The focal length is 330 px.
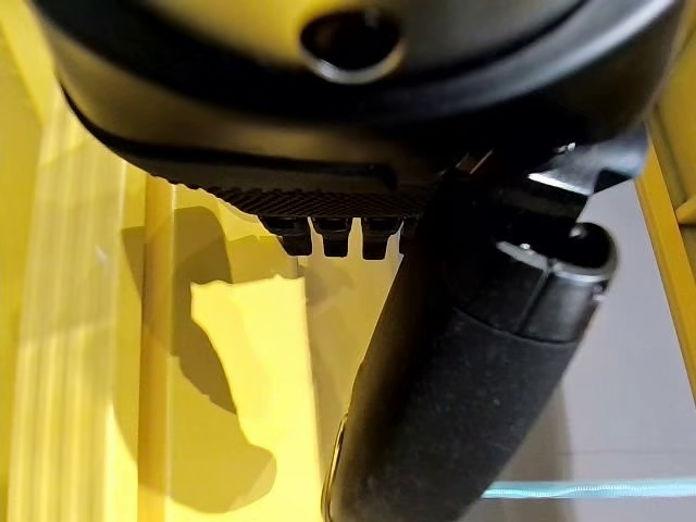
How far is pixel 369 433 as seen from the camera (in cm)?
6.7

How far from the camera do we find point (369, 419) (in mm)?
67

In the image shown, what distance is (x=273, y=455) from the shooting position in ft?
0.498

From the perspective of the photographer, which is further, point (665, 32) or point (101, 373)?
point (101, 373)

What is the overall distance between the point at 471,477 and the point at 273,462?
118mm

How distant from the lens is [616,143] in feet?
0.159

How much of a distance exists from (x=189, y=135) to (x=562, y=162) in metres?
0.056

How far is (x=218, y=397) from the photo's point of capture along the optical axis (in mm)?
132

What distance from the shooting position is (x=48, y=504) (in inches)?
3.70

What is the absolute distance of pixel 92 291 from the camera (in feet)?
0.343

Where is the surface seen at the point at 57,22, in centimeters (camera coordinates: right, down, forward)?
(-3.8, -3.1, 3.9)

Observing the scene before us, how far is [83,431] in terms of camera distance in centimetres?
9.6

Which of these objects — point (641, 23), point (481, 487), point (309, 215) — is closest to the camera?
point (641, 23)

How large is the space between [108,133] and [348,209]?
4.9 centimetres

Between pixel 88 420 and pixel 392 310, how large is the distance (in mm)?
100

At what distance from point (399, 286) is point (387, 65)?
0.038 meters

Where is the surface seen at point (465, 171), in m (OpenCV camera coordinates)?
(0.016, -0.017, 0.053)

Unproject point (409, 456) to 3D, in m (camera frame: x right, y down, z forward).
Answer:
(0.008, 0.035, 0.063)

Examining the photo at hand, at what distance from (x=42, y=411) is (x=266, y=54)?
0.130m

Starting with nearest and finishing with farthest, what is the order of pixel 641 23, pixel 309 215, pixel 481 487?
pixel 641 23
pixel 481 487
pixel 309 215

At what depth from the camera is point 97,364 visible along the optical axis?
99 millimetres

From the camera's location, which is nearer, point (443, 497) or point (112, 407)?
point (443, 497)

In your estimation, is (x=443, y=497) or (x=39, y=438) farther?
(x=39, y=438)
